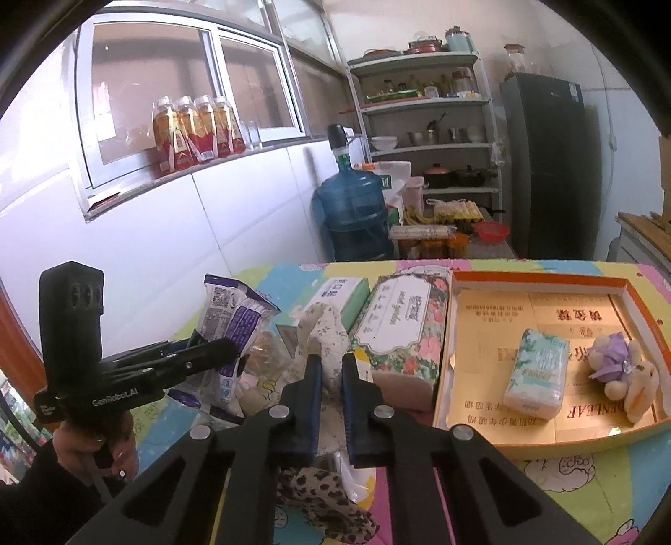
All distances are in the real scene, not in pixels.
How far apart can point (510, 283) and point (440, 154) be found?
1.998 metres

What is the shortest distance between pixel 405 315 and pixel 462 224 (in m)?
1.224

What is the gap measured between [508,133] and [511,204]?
24.53 inches

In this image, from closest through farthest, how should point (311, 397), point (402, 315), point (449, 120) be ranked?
point (311, 397)
point (402, 315)
point (449, 120)

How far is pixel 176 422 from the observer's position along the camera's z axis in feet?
0.785

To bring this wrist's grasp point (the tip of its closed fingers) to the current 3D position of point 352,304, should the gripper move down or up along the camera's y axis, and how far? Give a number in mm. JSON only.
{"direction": "up", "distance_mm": 25}

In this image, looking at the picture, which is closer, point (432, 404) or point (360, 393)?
point (360, 393)

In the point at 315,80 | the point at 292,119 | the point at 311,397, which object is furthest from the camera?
the point at 315,80

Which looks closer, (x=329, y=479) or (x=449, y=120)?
(x=329, y=479)

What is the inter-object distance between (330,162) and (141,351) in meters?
1.208

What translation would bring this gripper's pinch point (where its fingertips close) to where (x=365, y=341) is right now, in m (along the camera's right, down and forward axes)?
(0.027, 0.003, 0.081)

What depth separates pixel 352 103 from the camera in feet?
5.443

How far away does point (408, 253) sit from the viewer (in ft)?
3.336

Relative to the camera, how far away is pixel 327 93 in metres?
1.524

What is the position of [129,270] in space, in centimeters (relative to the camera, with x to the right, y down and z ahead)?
(-35.3, -4.0, 34.5)

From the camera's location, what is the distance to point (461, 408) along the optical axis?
0.184 meters

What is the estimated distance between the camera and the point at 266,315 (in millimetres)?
196

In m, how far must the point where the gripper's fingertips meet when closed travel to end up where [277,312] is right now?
0.088

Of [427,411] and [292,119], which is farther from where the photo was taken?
[292,119]

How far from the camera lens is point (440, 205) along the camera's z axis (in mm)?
1301

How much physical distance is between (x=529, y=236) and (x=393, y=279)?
1855mm

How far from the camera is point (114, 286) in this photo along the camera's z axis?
1.037ft

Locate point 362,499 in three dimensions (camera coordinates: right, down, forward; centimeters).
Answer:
(1.9, 13.1, 12.3)

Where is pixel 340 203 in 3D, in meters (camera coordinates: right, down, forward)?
(0.033, -0.350, 0.963)

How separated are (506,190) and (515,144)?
0.441 m

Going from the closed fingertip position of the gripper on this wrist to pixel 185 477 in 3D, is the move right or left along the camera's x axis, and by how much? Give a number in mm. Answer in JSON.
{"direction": "left", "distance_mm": 41}

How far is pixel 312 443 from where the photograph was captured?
7.2cm
